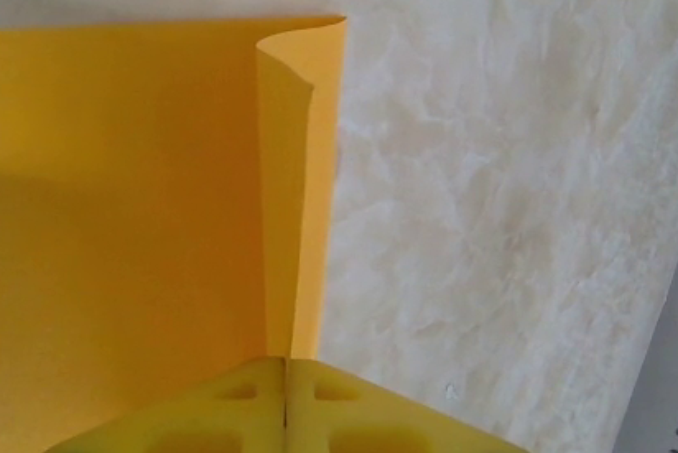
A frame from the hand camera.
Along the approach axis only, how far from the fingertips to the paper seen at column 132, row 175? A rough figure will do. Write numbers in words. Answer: Four centimetres.
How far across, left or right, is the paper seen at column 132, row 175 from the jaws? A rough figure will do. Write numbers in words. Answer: Three centimetres left.
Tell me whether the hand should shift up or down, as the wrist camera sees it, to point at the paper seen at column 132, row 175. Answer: Up.
